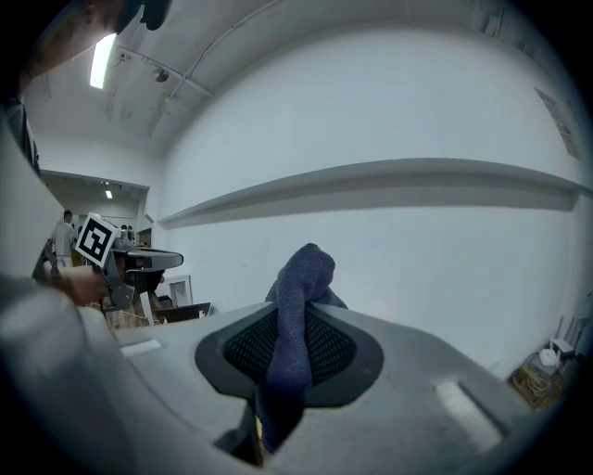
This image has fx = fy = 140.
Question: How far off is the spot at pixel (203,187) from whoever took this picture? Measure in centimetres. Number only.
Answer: 98.7

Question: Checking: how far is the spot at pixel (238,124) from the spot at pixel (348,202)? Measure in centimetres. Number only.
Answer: 95.1

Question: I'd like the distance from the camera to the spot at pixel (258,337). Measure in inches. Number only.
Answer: 2.9

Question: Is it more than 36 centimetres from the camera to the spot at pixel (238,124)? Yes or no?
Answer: yes

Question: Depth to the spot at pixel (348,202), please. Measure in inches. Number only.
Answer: 25.7

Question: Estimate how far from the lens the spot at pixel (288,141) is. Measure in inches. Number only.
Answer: 24.7

